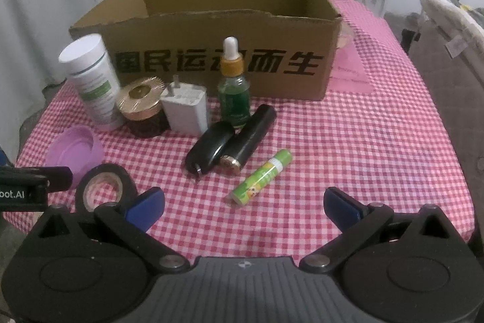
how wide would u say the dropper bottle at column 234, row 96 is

About 2.6 cm across.

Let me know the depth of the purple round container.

Somewhere near 23.8 cm.

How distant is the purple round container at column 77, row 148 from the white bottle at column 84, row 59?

Approximately 10.8 cm.

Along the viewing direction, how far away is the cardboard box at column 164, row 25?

Approximately 21.3 cm.

